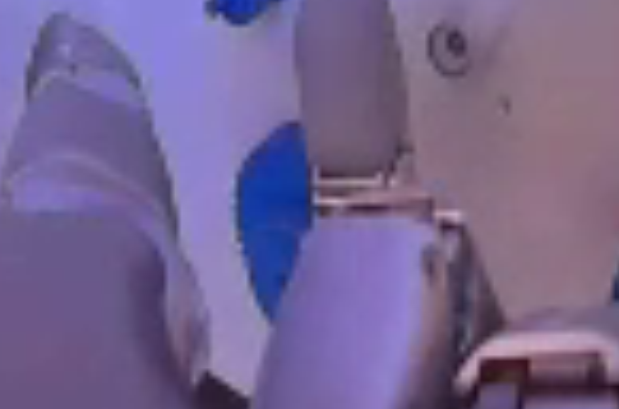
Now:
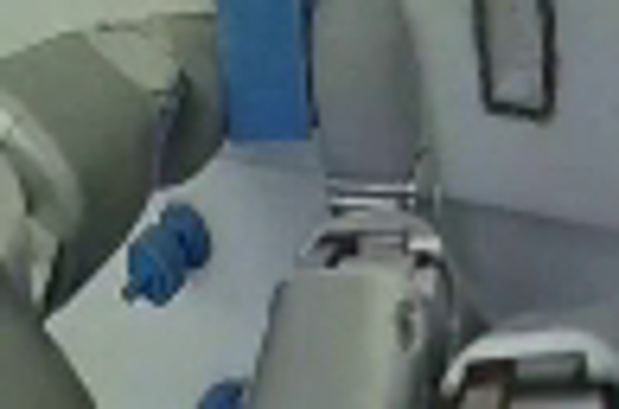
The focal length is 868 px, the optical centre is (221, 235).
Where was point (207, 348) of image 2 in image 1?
[276, 82]
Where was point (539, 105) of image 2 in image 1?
out of view
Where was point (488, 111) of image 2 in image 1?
out of view
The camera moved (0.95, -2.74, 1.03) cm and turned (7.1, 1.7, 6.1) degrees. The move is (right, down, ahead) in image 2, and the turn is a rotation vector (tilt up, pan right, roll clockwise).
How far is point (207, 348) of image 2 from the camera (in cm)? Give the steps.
In image 1: (276, 82)
Lens distortion: too large to triangulate
Estimated depth ≈ 22.0 cm
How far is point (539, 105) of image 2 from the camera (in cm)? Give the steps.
In image 1: out of view, so can't triangulate
Estimated depth ≈ 11.9 cm
